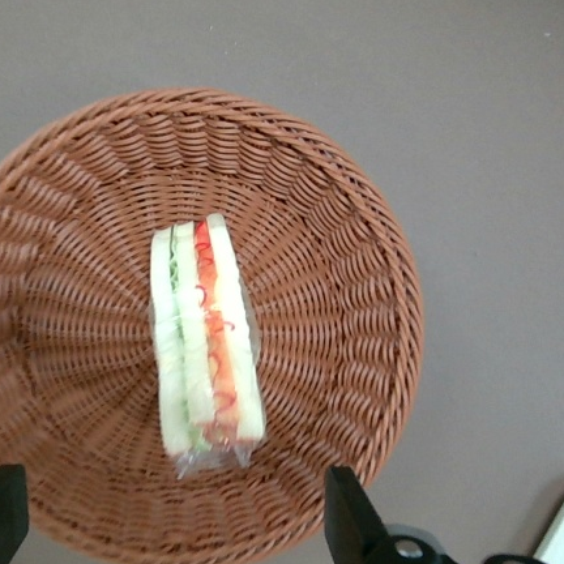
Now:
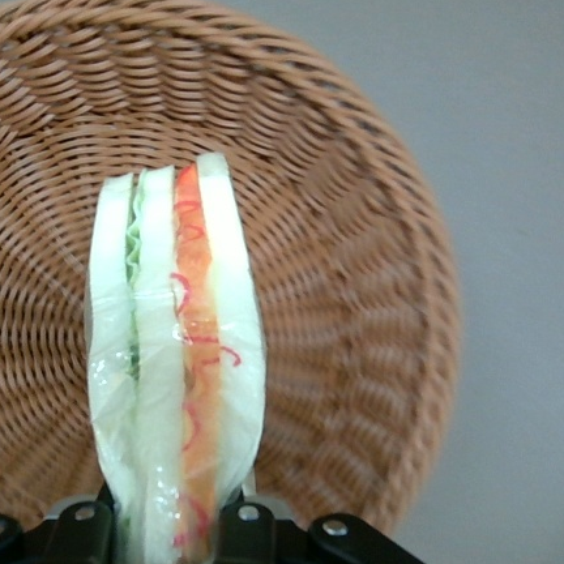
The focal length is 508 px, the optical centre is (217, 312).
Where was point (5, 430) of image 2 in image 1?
[85, 403]
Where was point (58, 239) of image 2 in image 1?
[130, 260]
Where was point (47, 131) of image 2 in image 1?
[122, 181]
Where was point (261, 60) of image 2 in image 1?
[280, 137]
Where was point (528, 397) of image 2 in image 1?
[483, 380]
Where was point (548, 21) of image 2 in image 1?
[488, 100]
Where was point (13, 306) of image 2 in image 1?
[95, 309]
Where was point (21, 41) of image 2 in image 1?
[115, 123]
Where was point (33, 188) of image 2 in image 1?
[112, 223]
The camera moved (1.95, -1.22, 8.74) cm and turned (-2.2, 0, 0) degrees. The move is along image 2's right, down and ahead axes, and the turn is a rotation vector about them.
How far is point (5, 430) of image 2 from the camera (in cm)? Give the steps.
Same point in image 1: (85, 403)
Lens distortion: small
Corrected for the turn = (85, 403) rotated by (2.2, 0, 0) degrees = (86, 383)
Disparity in x = 86 − 5 = 81 px
Pixels from centre = 86 − 217 = -131 px
Depth = (focal length × move right − pixels from centre × move ahead) / disparity = (508 × 1.95 − (-131) × 8.74) / 81 = (990.6 − (-1144.94)) / 81 = 2135.54 / 81 = 26.4 cm
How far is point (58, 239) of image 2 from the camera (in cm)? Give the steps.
Same point in image 1: (130, 260)
Lens distortion: small
Corrected for the turn = (130, 260) rotated by (2.2, 0, 0) degrees = (130, 240)
Disparity in x = 130 − 58 = 72 px
Pixels from centre = 130 − 217 = -87 px
Depth = (focal length × move right − pixels from centre × move ahead) / disparity = (508 × 1.95 − (-87) × 8.74) / 72 = (990.6 − (-760.38)) / 72 = 1750.98 / 72 = 24.3 cm
